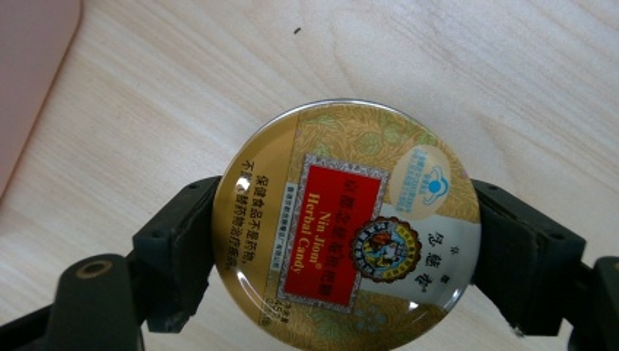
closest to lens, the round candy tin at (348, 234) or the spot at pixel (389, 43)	The round candy tin at (348, 234).
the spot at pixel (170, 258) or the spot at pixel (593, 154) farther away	The spot at pixel (593, 154).
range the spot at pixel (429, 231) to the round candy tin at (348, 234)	0.02 m.
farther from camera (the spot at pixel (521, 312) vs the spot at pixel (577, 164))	The spot at pixel (577, 164).
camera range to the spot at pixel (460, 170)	0.07 m.
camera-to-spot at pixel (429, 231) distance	0.07 m.
